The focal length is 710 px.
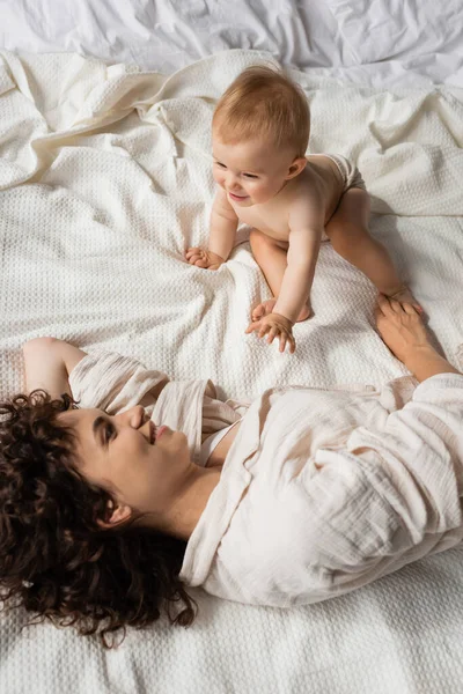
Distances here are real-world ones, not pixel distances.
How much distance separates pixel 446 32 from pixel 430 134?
14.2 inches

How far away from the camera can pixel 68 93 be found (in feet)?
5.57

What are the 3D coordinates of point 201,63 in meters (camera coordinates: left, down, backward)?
(0.07, -0.70, -1.76)

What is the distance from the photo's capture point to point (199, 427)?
45.7 inches

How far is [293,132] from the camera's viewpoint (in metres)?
1.21

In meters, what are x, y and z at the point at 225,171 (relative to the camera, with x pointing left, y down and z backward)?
(0.01, -0.31, -1.25)

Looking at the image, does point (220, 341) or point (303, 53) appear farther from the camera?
point (303, 53)

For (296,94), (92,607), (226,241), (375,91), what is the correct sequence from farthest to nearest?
(375,91) > (226,241) > (296,94) > (92,607)

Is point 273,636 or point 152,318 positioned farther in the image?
point 152,318

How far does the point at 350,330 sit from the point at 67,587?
2.37 feet

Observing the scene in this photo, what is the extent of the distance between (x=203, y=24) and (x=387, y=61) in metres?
0.49

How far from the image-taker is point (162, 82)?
5.71 feet

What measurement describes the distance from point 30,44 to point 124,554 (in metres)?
1.32

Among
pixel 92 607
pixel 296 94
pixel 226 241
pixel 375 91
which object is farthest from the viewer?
pixel 375 91

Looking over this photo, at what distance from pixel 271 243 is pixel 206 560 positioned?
2.33 ft

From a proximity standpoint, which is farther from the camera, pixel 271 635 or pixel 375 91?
pixel 375 91

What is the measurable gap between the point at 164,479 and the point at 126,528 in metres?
0.09

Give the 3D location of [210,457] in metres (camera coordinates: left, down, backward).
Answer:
(0.03, 0.18, -1.16)

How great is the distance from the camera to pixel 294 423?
107 cm

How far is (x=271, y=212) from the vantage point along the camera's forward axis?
139cm

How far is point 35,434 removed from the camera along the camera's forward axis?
3.39 feet

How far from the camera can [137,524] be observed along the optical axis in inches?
41.6

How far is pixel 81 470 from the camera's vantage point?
3.34 ft
